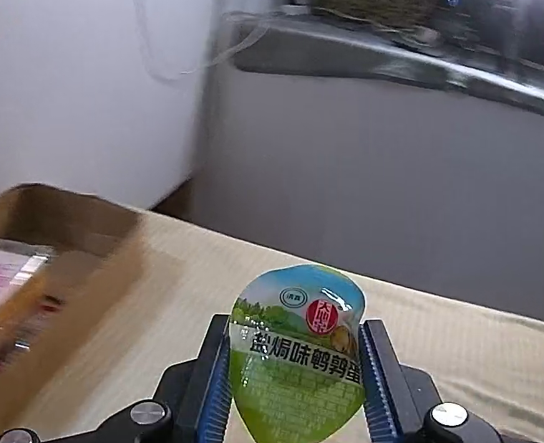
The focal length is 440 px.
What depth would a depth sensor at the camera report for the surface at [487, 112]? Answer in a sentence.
The camera sees the surface at [487, 112] at a depth of 28.2 in.

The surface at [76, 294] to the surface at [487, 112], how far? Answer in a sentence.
The surface at [487, 112] lies at a distance from the surface at [76, 294] of about 28.4 in.

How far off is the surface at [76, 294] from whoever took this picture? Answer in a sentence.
In this image, the depth of the surface at [76, 294] is roughly 11.8 in.

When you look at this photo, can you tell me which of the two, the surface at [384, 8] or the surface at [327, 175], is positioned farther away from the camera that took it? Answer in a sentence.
In terms of distance to the camera, between the surface at [384, 8] and the surface at [327, 175] the larger belongs to the surface at [384, 8].

